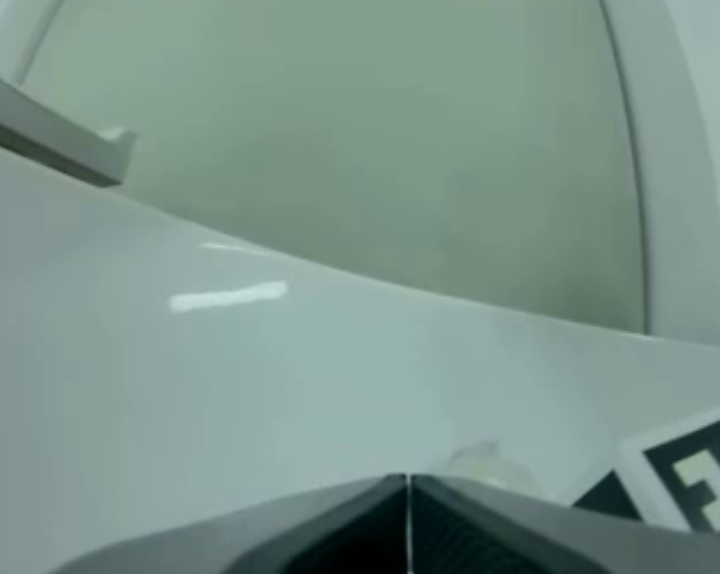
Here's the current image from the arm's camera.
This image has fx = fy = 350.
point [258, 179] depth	21.0 in.
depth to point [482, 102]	20.1 in.
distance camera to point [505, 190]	19.2 in.
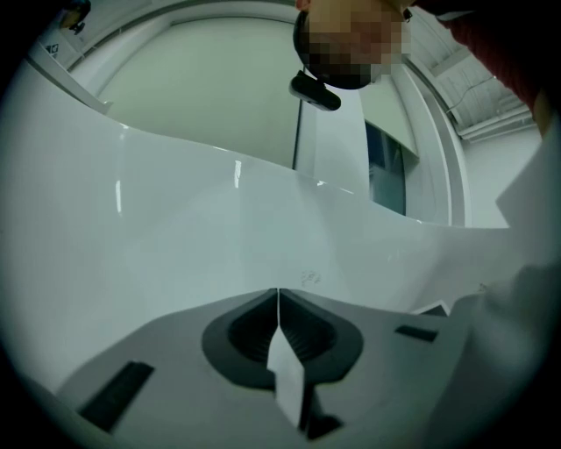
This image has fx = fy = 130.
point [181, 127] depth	14.6 in.
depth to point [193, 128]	15.0 in.
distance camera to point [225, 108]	16.1 in.
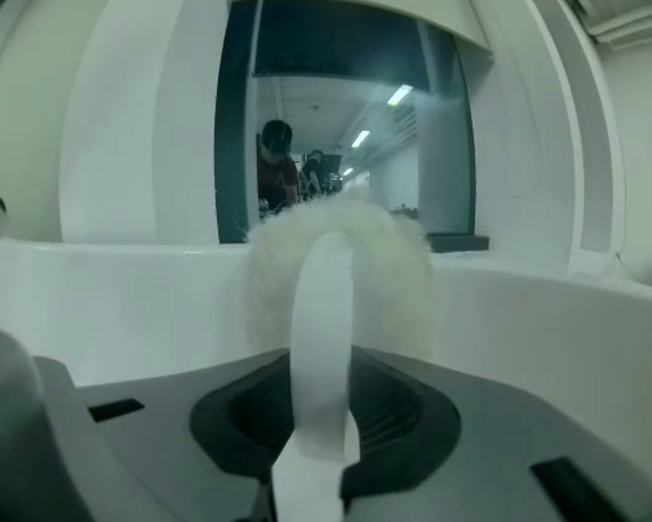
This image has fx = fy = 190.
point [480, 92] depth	18.2 in.
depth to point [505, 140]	17.2 in.
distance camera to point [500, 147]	18.4 in.
